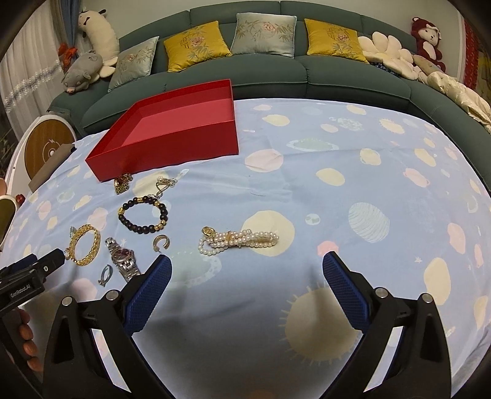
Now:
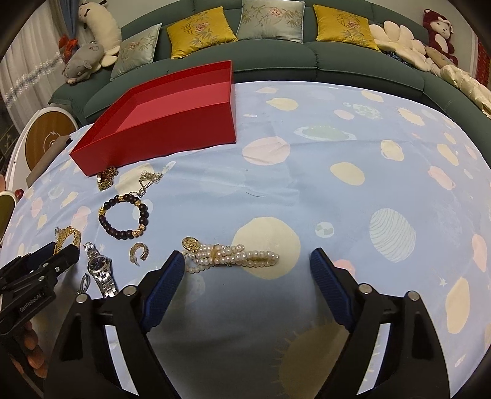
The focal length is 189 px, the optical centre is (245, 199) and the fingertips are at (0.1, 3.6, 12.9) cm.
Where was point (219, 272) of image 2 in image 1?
[232, 253]
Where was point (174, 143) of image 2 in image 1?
[184, 154]
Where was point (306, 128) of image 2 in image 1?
[296, 141]
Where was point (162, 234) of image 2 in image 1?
[182, 226]
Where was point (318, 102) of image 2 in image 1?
[307, 118]
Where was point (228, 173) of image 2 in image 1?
[234, 178]
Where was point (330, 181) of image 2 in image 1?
[316, 183]
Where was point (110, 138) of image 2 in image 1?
[125, 148]
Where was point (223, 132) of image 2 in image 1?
[228, 145]
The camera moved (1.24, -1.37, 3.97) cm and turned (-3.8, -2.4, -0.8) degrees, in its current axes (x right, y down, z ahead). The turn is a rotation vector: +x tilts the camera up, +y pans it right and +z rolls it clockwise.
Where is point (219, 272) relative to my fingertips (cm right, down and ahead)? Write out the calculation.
Same point in image 1: (232, 253)
Lens distortion: small
With the camera's turn undone = (232, 253) rotated by (3.8, 2.4, 0.8) degrees = (239, 239)
Shift in y = 239 - 272 = -33 px
Pixels from centre = 239 - 199 = 40 px
Depth = (focal length * move down - pixels from centre * move ahead) / shift = (189 * (-1.37) - 40 * 3.97) / (-33) = (-258.93 - 158.8) / (-33) = -417.73 / (-33) = 12.7 cm
Right of the camera: about -1.8 cm
Down from the camera: about 5.3 cm
From the fingertips = (right, down, depth) - fingertips = (-1.8, 5.3, 12.7) - (0.1, 3.6, 12.9) = (-1.9, 1.7, -0.2) cm
Between the fingers? maybe
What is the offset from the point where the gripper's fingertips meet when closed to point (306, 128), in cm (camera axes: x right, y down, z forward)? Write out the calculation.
Same point in image 1: (296, 141)
Lens distortion: small
With the camera's turn undone = (296, 141) rotated by (3.8, 2.4, 0.8) degrees = (307, 127)
Shift in x = 307 - 306 = 1 px, too small to triangulate
Estimated depth: about 20.4 cm
Right of the camera: about 7.2 cm
Down from the camera: about -8.3 cm
From the fingertips = (right, down, depth) - fingertips = (7.2, -8.3, 20.4) - (0.1, 3.6, 12.9) = (7.1, -11.9, 7.5) cm
Between the fingers? no
